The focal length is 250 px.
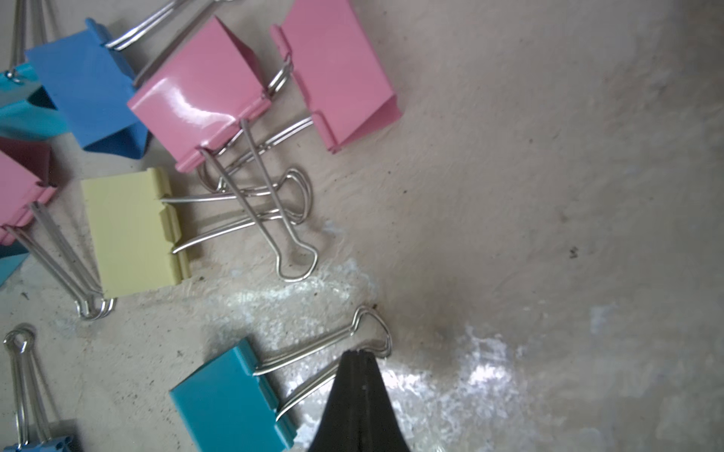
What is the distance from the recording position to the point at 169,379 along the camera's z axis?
13.9cm

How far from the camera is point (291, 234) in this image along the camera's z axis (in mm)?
115

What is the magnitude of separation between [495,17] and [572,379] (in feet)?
0.44

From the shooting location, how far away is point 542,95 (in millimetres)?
96

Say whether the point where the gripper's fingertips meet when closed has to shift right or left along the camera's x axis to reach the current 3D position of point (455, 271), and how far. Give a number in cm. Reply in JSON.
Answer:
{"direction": "right", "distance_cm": 4.0}

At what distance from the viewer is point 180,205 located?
132mm

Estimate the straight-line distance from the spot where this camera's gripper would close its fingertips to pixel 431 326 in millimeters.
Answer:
35

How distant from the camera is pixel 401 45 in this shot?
0.11 metres

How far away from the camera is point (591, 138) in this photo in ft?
0.31

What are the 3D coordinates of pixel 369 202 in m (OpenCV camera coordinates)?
(0.005, -0.009, 0.112)

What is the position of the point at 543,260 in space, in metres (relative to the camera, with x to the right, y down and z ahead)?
(0.073, 0.013, 0.099)

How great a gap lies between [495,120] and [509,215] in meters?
0.04

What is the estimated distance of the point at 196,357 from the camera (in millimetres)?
135

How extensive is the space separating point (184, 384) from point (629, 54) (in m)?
0.21

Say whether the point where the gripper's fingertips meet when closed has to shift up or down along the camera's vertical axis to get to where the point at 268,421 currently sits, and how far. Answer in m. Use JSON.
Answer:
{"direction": "down", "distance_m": 0.036}

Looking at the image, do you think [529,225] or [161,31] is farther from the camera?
[161,31]

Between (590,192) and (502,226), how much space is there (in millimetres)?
32

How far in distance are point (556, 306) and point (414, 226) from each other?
0.201 ft

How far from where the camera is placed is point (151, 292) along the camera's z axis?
0.14 m

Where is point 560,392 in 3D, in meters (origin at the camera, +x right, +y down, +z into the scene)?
(0.081, 0.063, 0.100)

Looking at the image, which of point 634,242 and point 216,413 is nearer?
point 634,242

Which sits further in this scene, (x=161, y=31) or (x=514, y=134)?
(x=161, y=31)

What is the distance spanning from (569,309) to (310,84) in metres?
0.13

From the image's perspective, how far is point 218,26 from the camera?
0.316 ft

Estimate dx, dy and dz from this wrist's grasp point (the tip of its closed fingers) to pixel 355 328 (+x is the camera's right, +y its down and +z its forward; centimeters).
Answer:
(-0.2, -0.6, 2.0)
